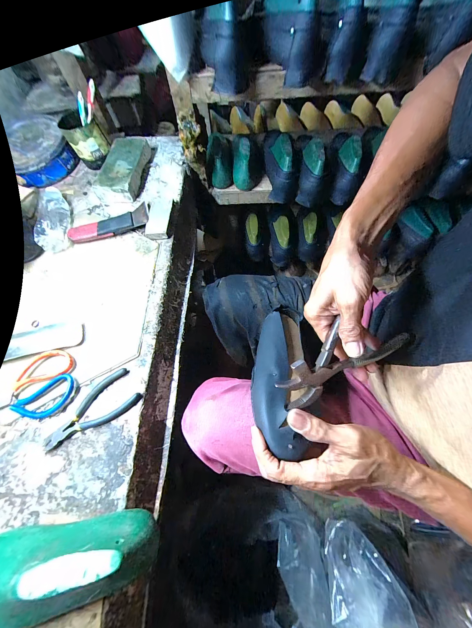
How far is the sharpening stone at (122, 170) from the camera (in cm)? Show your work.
Opposite edges: (144, 138), (115, 200)
Physical size across the view ≈ 17.2 cm
Size in pixels = √((144 − 115)² + (200 − 138)²) = 68 px
Focal length ≈ 230 px
Distance from the camera = focal length × physical size / size in pixels = 230 × 17.2 / 68 = 58.2 cm
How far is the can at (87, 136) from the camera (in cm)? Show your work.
Opposite edges: (67, 112), (102, 165)
Physical size across the view ≈ 15.9 cm
Size in pixels = √((102 − 67)² + (165 − 112)²) = 64 px
Distance from the camera = focal length × physical size / size in pixels = 230 × 15.9 / 64 = 57.1 cm
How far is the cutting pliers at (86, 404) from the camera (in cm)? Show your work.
Opposite edges: (47, 452), (137, 392)
Physical size across the view ≈ 17.0 cm
Size in pixels = √((137 − 47)² + (452 − 392)²) = 108 px
Distance from the camera = focal length × physical size / size in pixels = 230 × 17.0 / 108 = 36.2 cm
